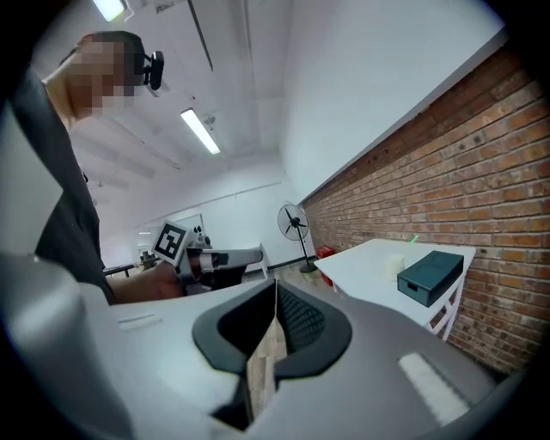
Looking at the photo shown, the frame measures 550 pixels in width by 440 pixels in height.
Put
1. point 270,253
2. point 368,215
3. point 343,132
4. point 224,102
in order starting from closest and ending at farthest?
point 343,132 → point 368,215 → point 224,102 → point 270,253

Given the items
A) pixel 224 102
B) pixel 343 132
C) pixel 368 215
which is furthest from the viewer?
pixel 224 102

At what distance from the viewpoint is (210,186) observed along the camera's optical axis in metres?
3.284

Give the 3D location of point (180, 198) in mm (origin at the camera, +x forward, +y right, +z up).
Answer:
(3260, -2802, 542)

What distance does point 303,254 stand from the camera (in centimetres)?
317.3

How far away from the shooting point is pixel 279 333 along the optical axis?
1130 mm

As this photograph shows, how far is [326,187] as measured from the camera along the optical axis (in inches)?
66.35

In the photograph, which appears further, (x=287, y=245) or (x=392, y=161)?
(x=287, y=245)

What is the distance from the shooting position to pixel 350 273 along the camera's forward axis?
0.601 m

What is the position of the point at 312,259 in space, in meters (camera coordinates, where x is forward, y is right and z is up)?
(3.057, 0.892, -1.049)

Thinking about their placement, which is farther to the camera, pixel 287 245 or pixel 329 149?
pixel 287 245

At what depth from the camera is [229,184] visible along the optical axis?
329.1 cm

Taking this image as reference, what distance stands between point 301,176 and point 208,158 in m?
2.707

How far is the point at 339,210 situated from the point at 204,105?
266.2 cm

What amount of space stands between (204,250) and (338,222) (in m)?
1.694

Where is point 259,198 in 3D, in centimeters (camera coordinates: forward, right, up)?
(327.3, -41.6, 49.8)

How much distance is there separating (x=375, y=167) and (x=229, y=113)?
2462mm

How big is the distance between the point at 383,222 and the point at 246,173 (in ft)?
10.525

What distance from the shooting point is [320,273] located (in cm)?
225.3

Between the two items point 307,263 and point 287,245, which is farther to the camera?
point 287,245

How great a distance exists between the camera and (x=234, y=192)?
3.277 meters

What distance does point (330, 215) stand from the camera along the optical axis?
179.4 cm

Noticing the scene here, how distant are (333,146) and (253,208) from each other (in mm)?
2521
